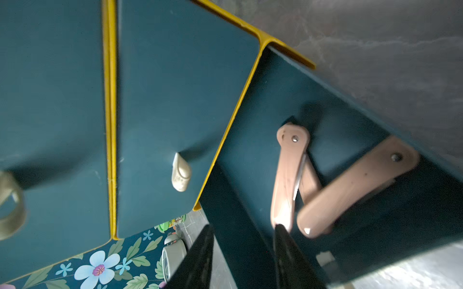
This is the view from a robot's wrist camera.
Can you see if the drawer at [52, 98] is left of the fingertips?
Yes.
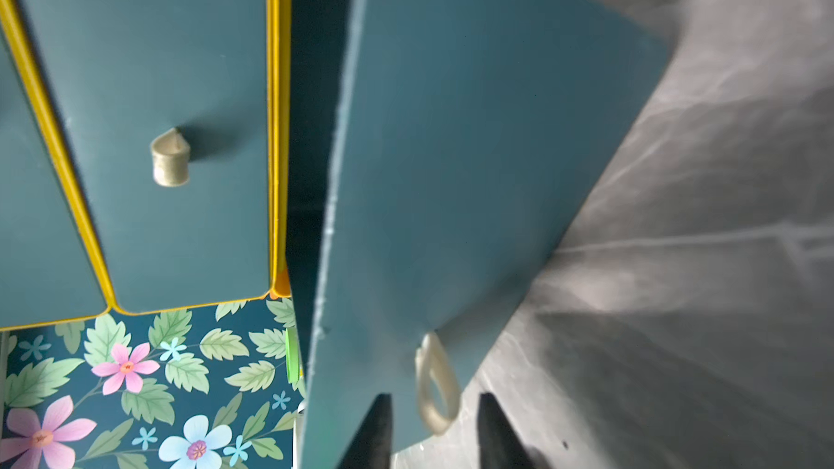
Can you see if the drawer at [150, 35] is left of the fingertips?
Yes.
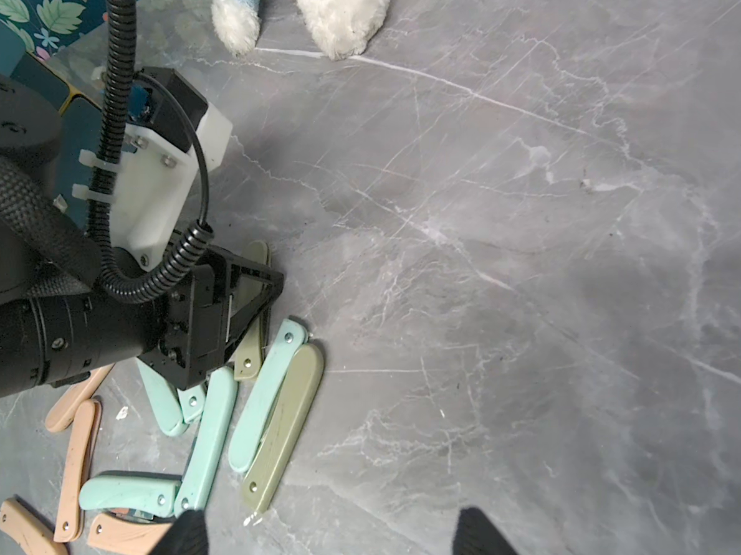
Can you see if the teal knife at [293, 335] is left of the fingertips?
Yes.
